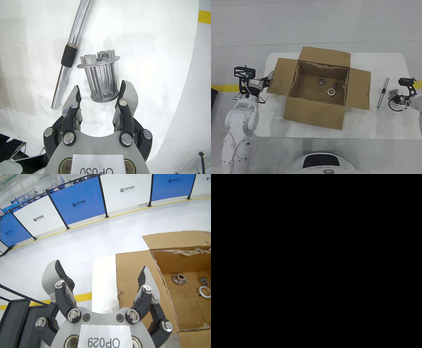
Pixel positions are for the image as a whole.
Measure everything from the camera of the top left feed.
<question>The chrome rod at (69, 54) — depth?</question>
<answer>123 mm</answer>
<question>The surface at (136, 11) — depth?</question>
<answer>106 mm</answer>
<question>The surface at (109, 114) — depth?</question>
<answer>169 mm</answer>
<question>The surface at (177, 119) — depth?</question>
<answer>789 mm</answer>
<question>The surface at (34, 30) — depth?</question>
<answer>136 mm</answer>
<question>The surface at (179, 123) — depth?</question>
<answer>802 mm</answer>
